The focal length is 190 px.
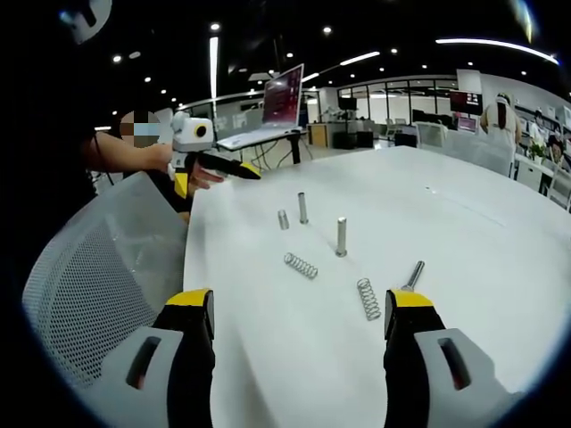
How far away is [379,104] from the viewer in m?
4.981

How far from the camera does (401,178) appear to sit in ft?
1.675

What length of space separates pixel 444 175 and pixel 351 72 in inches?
245.59

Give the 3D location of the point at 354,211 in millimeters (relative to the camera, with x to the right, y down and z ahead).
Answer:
(125, 1, 370)

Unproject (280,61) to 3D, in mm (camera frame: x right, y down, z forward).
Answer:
(-55, -669, 655)

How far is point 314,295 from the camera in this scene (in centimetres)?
20.4

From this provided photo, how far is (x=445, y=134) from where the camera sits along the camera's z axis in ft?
5.896

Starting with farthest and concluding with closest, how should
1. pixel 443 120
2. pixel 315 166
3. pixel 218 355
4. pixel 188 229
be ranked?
pixel 443 120 → pixel 315 166 → pixel 188 229 → pixel 218 355

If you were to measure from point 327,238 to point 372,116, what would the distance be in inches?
253.05

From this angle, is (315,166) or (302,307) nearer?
(302,307)

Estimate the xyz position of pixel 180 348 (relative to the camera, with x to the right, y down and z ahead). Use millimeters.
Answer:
(-60, 74, 68)

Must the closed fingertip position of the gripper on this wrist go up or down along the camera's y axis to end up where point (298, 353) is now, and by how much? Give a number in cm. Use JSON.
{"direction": "down", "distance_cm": 7.2}

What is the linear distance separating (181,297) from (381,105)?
6.642 metres

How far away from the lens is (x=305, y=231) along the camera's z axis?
1.076ft

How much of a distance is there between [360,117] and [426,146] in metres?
3.673

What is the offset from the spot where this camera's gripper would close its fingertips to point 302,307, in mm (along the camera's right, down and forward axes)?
(7, 45, 66)

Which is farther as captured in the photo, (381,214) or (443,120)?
(443,120)

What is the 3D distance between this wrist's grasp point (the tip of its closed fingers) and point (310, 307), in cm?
8.0

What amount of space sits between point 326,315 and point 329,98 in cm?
665.9

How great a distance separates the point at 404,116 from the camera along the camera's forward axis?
14.914 ft

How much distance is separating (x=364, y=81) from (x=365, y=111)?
1.085 meters

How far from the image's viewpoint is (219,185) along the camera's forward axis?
2.161 feet

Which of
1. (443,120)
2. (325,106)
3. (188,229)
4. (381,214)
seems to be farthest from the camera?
(325,106)

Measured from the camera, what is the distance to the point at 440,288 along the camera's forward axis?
0.551 ft

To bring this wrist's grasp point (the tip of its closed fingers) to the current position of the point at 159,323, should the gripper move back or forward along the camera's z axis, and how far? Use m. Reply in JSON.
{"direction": "back", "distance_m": 0.043}

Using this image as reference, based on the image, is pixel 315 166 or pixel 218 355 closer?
pixel 218 355

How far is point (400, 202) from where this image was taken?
1.239 ft
